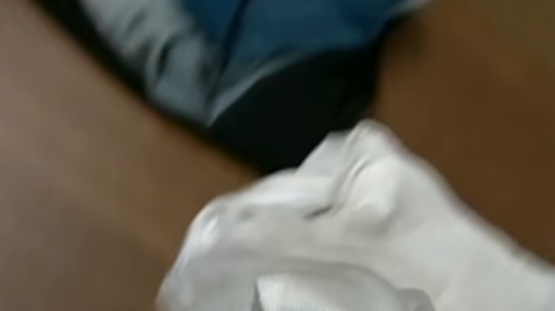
Which of these is closer to the viewer: the spot at pixel [501, 67] or the spot at pixel [34, 229]?
1. the spot at pixel [34, 229]
2. the spot at pixel [501, 67]
1

What's the camera's distance to the spot at pixel [128, 123]?
1. 51 inches
2. 29 inches
3. 91 inches
4. 16 inches
4

Report the depth value at the spot at pixel [30, 224].
1. 15 inches
2. 90 inches
3. 27 inches
4. 49 inches
1

